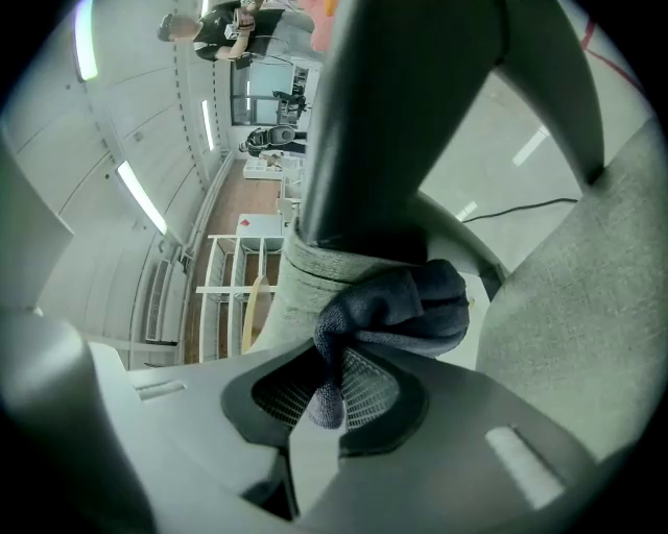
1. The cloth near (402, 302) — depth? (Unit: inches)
3.7 in
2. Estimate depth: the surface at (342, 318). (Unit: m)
0.092 m
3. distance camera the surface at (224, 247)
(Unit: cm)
274.0 cm
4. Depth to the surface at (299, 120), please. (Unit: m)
3.431 m
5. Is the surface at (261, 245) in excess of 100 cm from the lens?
Yes
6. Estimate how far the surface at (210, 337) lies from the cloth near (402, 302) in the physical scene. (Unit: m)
2.784 m
